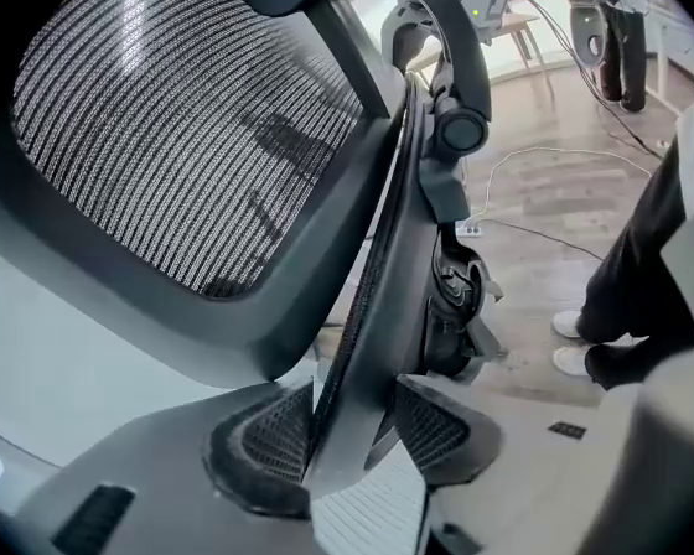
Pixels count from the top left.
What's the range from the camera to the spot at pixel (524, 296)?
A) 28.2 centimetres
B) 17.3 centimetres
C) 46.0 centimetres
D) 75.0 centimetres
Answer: D
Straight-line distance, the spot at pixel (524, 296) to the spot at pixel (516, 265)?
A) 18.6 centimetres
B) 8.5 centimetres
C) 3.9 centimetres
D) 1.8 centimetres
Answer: A
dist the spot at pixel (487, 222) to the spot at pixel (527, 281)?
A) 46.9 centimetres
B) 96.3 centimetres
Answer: A
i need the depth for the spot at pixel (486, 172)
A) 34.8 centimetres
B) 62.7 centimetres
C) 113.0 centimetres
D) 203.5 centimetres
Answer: C
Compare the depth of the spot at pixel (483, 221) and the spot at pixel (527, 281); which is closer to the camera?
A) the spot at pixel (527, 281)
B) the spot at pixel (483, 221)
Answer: A
